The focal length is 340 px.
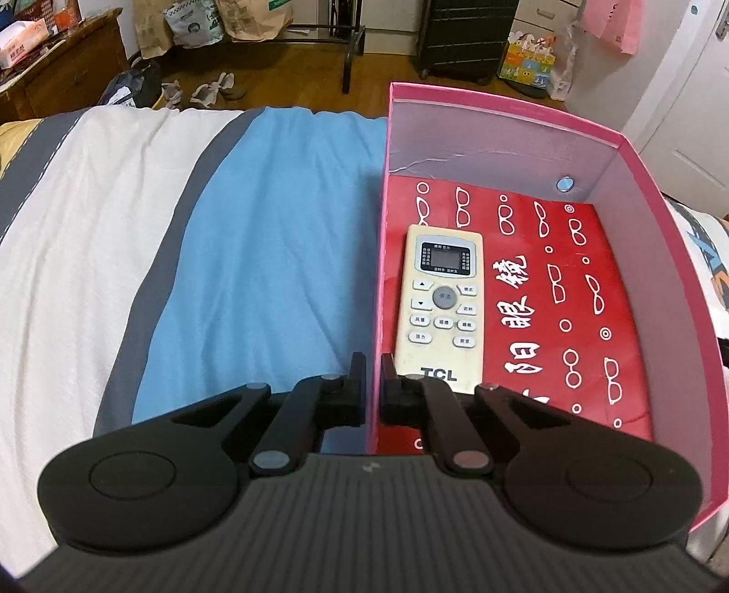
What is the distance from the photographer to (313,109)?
1.061 m

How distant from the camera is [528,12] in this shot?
41.63 inches

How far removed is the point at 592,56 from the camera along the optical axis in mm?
1024

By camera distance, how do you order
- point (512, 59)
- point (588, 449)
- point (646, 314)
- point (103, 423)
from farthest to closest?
point (512, 59), point (646, 314), point (103, 423), point (588, 449)

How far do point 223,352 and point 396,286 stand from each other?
0.415 feet

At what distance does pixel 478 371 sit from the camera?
19.9 centimetres

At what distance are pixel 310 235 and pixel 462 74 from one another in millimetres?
1360

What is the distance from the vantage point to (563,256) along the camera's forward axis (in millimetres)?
248

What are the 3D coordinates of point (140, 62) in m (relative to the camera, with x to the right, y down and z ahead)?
(-0.998, -0.961, 1.002)

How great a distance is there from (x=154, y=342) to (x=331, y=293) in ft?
0.453

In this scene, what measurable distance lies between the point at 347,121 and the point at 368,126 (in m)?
0.025

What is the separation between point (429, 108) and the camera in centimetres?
22.6

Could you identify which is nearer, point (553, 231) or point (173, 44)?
point (553, 231)

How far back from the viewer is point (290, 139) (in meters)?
0.326

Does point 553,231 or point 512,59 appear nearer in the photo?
point 553,231

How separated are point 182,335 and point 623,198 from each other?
0.365 meters

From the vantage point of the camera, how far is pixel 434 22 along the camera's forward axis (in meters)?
1.015

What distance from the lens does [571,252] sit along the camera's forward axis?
0.818ft

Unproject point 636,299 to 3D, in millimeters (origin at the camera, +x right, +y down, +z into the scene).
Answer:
(211, 14, 207)

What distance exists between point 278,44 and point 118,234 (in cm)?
154.3

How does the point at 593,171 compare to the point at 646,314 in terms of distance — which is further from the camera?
the point at 593,171

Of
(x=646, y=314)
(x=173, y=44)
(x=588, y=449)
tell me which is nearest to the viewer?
(x=588, y=449)

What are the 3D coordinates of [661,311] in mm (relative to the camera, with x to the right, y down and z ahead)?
(207, 21, 174)
